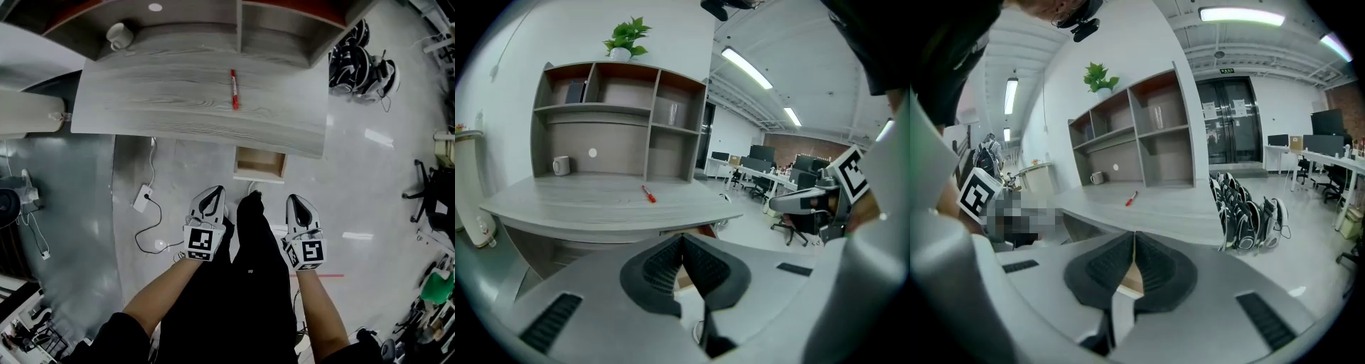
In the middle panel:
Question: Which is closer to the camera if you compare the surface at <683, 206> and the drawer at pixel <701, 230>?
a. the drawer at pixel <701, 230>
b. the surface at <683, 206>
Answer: b

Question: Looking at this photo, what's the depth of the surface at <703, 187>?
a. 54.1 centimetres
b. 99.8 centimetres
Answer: a

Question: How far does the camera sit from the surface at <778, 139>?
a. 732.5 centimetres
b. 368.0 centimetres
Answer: b

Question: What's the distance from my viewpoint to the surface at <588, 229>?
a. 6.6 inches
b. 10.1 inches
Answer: a

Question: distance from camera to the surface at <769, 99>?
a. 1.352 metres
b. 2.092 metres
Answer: b

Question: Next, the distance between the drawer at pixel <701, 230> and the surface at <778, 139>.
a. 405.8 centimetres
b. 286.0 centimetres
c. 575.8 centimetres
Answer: c

